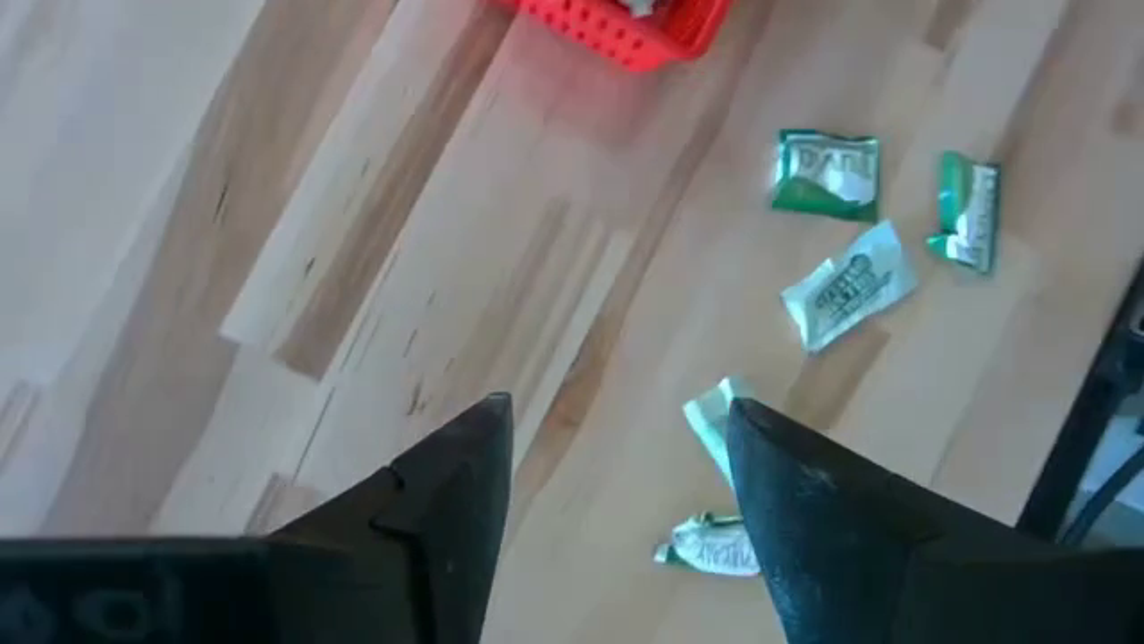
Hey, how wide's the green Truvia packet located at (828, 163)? 3.4 cm, roughly.
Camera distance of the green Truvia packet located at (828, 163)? I'd say 25.3 cm.
